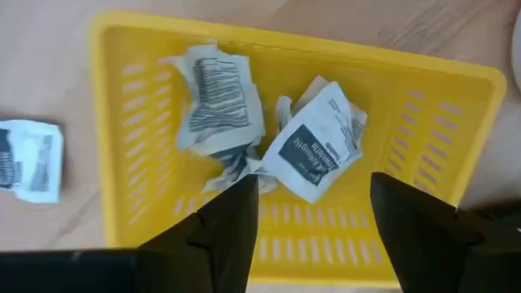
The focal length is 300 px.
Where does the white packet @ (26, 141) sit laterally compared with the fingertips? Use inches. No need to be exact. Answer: 6 in to the left
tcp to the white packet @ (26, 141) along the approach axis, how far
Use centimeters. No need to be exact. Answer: approx. 5 cm
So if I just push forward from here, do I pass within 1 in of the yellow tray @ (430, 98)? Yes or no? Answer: no
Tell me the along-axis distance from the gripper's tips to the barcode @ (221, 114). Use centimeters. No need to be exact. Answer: approx. 5 cm
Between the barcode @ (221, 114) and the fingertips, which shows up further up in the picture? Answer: the barcode @ (221, 114)
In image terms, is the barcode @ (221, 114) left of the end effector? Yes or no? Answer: yes
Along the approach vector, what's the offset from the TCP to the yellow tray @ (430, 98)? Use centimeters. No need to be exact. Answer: approx. 5 cm
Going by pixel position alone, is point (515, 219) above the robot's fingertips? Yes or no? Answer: no
